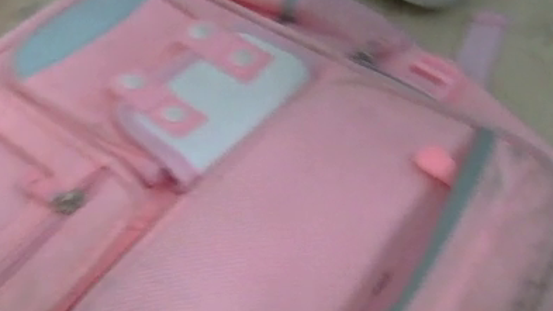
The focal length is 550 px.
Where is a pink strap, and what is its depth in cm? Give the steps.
Location: (480, 48)
Edge pixels: (464, 39), (498, 52)
Size in the image = √((498 − 464)² + (52 − 39)²) = 36 px
True size ≈ 2.7 cm
Depth = focal length × true size / size in the image = 550 × 2.7 / 36 = 41.2 cm
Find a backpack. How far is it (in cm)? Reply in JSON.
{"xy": [208, 231], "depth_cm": 24.5}
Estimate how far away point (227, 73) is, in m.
0.309
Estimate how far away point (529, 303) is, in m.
0.213
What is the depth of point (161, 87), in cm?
30.3
